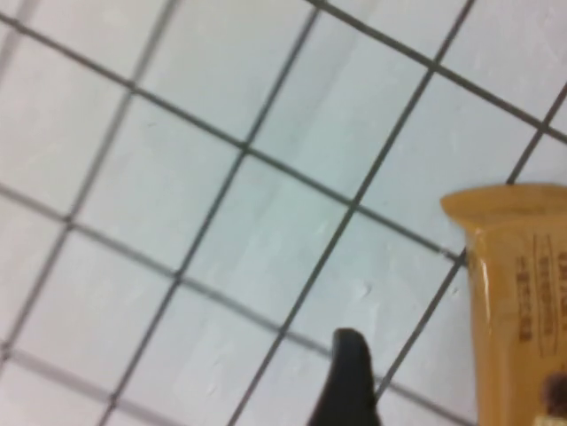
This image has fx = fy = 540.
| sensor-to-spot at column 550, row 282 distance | 156 millimetres |
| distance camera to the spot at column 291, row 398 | 182 millimetres |
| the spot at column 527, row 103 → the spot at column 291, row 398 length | 120 millimetres |
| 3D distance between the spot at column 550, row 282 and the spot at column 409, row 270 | 40 millimetres |
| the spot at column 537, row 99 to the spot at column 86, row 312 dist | 157 millimetres |
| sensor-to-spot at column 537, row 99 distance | 164 millimetres |
